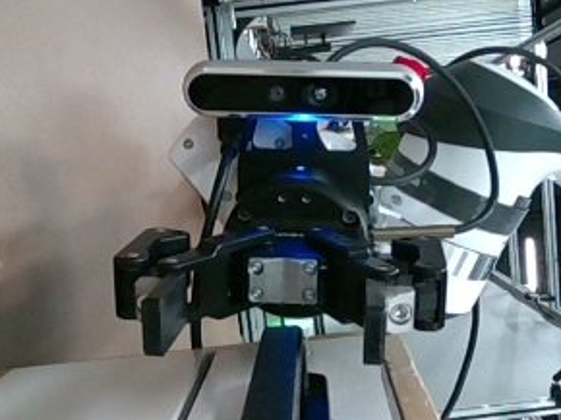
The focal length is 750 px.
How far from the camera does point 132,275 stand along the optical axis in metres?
0.310

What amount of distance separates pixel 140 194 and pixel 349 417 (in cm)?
56.2

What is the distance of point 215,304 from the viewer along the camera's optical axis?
308mm

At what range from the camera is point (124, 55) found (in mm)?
784

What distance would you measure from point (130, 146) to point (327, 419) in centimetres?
55.6

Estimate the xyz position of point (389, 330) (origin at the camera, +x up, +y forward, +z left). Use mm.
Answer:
(-48, 294, -43)

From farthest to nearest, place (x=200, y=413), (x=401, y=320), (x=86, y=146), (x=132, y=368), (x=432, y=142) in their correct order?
(x=86, y=146), (x=432, y=142), (x=132, y=368), (x=401, y=320), (x=200, y=413)

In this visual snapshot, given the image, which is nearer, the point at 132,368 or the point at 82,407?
the point at 82,407

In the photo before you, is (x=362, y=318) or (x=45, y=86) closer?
(x=362, y=318)

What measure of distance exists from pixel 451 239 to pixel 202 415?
0.931 ft

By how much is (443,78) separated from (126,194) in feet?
1.141

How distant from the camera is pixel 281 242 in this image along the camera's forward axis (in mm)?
325

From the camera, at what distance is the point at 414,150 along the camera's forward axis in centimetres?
51.5

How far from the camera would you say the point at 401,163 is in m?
0.521

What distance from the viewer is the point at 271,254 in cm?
31.2

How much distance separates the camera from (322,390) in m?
0.270

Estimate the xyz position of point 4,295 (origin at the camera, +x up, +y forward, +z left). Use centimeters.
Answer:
(-4.8, 42.3, 15.5)

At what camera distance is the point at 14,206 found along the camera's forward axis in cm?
45.5

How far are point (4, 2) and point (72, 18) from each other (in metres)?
0.138

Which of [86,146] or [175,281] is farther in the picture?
[86,146]

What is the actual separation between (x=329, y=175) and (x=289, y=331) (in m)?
0.127

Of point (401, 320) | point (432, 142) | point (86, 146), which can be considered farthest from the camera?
point (86, 146)

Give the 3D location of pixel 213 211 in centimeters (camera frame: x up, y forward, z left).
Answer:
(-0.1, 37.7, 3.3)
